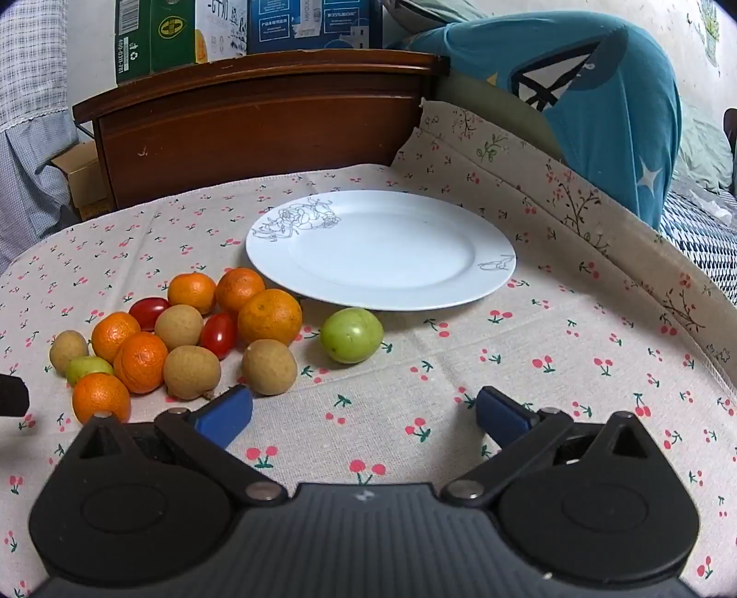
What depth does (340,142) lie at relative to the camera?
40.9 cm

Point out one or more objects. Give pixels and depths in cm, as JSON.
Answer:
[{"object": "white plate", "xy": [469, 281], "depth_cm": 21.3}, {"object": "dark wooden headboard", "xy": [258, 124], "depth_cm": 36.8}]

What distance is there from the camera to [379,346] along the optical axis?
176 millimetres

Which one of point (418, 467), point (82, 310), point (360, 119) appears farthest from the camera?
point (360, 119)

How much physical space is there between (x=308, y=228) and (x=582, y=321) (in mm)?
227

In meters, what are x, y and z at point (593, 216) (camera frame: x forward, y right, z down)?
(0.207, 0.170, -0.069)

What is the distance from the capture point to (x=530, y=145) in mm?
246

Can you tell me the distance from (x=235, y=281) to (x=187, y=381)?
7.0 centimetres

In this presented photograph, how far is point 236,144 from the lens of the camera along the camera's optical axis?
1.234ft

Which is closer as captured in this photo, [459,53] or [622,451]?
[622,451]

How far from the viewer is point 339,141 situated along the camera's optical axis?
409 mm

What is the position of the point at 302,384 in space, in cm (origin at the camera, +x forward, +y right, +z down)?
(16.4, -3.0, 3.7)

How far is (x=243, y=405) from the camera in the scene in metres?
0.125

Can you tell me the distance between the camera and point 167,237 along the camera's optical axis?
28.8cm

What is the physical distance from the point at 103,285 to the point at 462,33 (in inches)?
18.22

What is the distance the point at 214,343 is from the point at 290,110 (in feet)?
1.082

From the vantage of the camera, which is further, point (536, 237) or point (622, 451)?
point (536, 237)

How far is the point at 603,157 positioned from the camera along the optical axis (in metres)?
0.184
